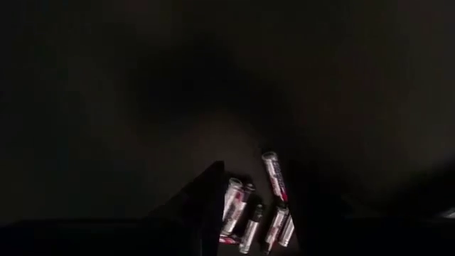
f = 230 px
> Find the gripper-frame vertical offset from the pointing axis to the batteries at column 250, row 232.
8.1 centimeters down.
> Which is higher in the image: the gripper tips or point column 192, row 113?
Point column 192, row 113.
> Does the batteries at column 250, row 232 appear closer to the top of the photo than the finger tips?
No.
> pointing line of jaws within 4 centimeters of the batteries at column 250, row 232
No.
